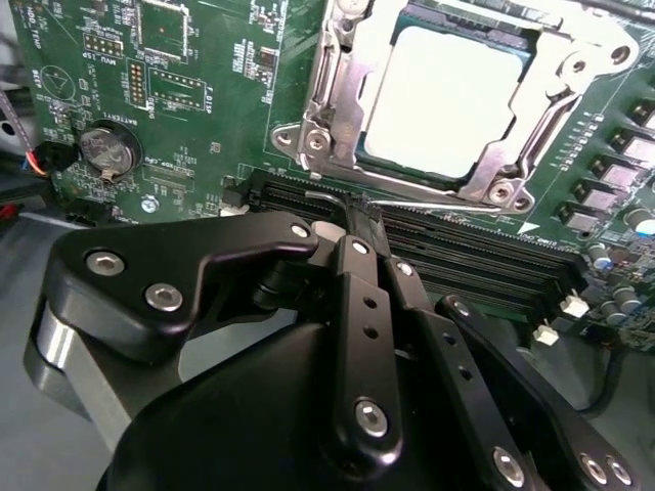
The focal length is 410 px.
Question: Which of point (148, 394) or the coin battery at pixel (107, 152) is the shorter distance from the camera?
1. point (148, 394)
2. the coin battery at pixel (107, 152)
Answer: 1. point (148, 394)

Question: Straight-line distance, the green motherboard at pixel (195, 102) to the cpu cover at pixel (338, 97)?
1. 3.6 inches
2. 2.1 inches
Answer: 2. 2.1 inches

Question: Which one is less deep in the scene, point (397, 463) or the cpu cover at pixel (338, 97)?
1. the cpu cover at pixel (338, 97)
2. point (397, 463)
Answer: 2. point (397, 463)

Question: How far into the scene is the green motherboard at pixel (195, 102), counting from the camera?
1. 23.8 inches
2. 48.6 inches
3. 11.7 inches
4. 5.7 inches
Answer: 4. 5.7 inches

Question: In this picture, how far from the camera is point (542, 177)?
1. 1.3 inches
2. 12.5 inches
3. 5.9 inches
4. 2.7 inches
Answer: 3. 5.9 inches

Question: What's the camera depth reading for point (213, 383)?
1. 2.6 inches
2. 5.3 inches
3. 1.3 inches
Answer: 1. 2.6 inches

